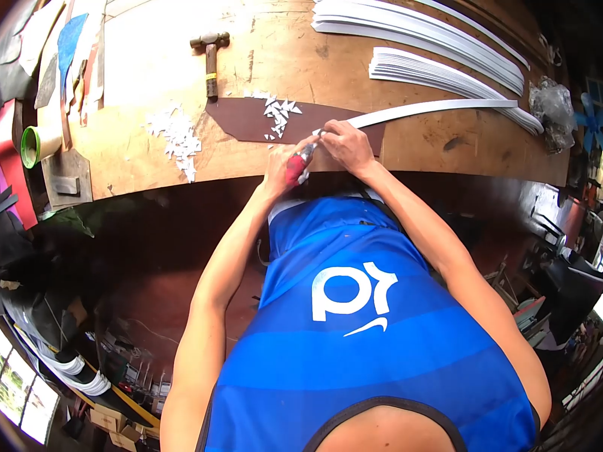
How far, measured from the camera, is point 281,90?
0.441 m

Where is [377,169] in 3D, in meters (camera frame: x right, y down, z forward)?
(0.145, -0.107, 0.416)

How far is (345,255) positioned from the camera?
1.031 feet

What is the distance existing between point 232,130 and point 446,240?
0.470 metres

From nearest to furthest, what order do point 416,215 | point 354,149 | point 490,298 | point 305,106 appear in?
point 490,298, point 416,215, point 354,149, point 305,106

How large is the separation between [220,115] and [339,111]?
266 mm

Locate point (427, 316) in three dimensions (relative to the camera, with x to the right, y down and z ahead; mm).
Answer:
(132, 94, 203)

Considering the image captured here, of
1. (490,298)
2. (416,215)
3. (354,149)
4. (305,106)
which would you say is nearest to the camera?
(490,298)

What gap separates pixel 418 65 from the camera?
0.413 m

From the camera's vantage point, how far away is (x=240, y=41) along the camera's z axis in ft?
1.232

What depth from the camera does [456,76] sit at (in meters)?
0.420

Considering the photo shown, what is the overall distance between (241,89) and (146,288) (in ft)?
6.040

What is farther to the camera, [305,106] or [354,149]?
[305,106]

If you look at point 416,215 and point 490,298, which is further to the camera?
point 416,215

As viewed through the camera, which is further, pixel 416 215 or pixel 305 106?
pixel 305 106

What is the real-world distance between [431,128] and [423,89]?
10.5cm

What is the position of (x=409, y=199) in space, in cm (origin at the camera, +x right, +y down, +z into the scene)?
(18.4, -4.5, 36.6)

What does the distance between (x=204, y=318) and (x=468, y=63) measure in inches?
33.51

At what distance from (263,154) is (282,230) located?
0.175m

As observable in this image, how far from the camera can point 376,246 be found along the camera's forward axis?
0.326 meters

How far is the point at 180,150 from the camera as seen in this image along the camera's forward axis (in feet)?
1.541

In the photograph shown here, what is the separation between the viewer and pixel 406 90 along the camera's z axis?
0.448m

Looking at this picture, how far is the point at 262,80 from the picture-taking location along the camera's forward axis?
42.8 cm
